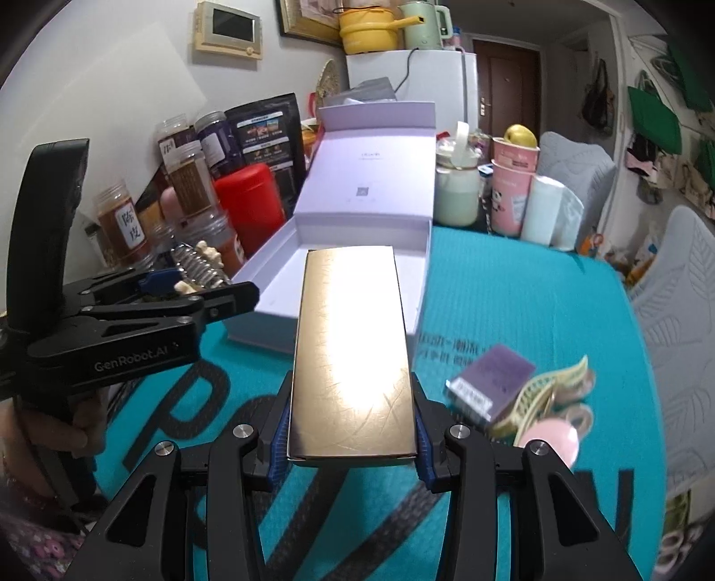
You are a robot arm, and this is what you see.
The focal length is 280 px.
**Question:** Is the small purple box located at (491,380) more in the foreground than the point at (316,413)?
**Answer:** No.

**Question:** Of the two, the point at (436,355) and the long gold box located at (352,357), which one is farther back?
**Answer:** point at (436,355)

**Question:** How far away does the point at (338,408) sit from the point where this was shot? Measure in cm. Number only.
**Answer:** 9.1

